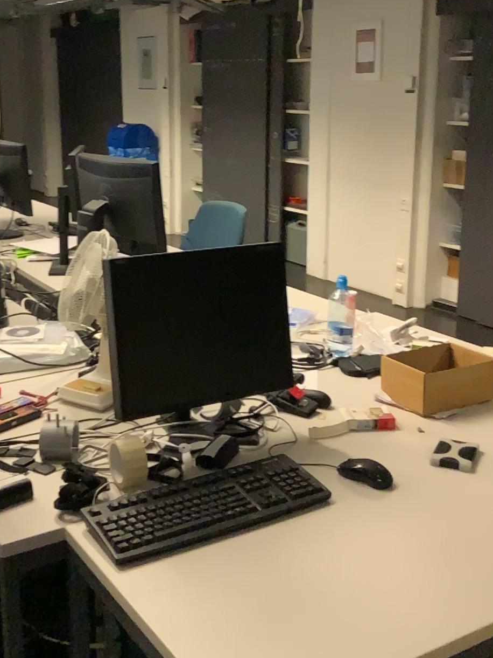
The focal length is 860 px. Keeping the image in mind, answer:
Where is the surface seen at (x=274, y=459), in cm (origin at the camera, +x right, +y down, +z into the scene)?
(6, 27, 185)

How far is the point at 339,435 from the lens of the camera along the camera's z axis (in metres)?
2.01

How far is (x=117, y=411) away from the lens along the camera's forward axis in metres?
1.91

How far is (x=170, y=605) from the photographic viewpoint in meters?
1.37

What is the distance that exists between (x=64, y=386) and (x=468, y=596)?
122cm

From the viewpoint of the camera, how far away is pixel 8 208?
4.05 m

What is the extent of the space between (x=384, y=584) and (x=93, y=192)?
2.00m

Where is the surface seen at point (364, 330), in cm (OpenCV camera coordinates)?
(37, 0, 277)

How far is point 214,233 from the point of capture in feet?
12.1

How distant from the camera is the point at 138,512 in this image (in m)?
1.58

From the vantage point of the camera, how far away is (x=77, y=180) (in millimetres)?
3123

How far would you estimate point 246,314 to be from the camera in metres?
1.96

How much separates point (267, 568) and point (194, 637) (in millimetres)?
209

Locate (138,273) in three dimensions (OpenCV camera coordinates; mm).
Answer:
(-232, -117, 1817)

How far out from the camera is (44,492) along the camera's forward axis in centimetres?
172
